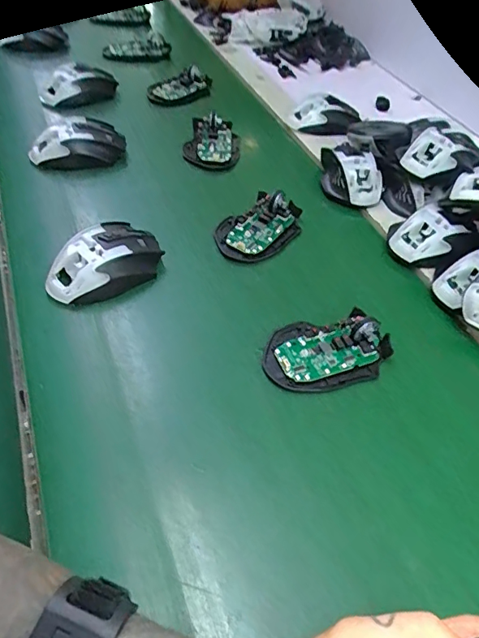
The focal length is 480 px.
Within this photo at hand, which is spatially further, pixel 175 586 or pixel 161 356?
pixel 161 356

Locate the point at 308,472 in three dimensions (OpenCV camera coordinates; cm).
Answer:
(5.3, 11.7, 36.5)

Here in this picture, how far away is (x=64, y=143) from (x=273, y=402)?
0.41 metres

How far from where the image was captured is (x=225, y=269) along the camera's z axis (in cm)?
49.7

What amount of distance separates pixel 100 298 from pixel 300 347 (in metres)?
0.19

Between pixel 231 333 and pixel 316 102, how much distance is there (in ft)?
1.43

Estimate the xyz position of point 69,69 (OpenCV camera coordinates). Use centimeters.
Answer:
(-25.1, -36.9, 70.4)

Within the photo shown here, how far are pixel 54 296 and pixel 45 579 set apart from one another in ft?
0.88

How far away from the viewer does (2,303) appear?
0.44 metres

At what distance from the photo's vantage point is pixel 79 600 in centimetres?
22.2

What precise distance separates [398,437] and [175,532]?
0.19 meters

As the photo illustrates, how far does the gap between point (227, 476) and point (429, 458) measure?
0.16m

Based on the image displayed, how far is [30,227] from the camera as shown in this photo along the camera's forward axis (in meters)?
0.54

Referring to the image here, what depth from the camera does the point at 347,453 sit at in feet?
1.23

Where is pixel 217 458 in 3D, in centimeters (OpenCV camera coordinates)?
(-1.6, 10.6, 36.4)

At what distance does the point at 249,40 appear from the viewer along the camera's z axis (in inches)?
35.81

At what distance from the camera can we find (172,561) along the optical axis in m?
0.30

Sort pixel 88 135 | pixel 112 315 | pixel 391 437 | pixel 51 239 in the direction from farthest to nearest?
1. pixel 88 135
2. pixel 51 239
3. pixel 112 315
4. pixel 391 437

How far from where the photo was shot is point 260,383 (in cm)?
40.9

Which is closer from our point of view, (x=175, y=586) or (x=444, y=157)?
(x=175, y=586)

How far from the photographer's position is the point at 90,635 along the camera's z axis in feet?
0.70

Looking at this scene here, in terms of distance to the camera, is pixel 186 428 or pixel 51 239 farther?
pixel 51 239

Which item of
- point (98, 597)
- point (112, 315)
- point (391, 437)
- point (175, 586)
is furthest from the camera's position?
point (112, 315)
